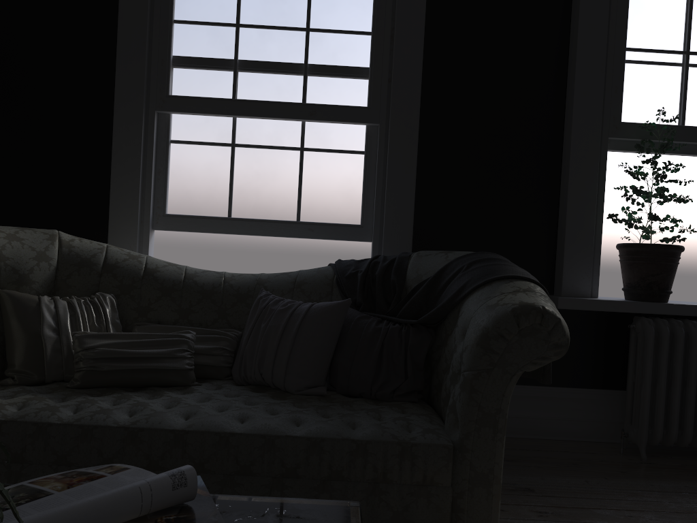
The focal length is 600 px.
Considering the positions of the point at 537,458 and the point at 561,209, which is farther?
the point at 561,209

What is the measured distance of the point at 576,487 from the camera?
2983mm

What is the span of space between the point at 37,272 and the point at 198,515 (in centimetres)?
236

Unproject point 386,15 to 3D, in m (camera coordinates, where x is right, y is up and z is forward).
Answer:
(0.23, 1.57, 3.67)

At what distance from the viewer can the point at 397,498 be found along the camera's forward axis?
2168 millimetres

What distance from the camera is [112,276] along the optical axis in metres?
3.09

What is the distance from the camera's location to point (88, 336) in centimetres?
265

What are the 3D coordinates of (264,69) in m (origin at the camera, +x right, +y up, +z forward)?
(-0.51, 1.25, 3.69)

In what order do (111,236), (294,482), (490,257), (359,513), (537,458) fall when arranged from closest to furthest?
(359,513), (294,482), (490,257), (537,458), (111,236)

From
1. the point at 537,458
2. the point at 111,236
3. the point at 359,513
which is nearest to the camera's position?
the point at 359,513

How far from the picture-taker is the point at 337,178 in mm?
3767

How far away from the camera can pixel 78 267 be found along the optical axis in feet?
10.0

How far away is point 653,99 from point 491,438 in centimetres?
267

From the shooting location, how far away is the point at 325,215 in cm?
377

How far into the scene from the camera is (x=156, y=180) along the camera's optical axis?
147 inches

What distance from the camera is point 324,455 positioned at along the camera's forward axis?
7.07ft

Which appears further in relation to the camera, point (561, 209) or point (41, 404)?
point (561, 209)

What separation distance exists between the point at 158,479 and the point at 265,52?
3.22m

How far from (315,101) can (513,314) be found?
2112 millimetres

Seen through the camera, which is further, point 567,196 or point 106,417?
point 567,196

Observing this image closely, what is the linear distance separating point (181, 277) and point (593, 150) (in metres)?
2.54

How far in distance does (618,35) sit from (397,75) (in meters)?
1.38

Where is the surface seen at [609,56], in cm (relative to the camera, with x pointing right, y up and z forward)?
(160, 133, 369)
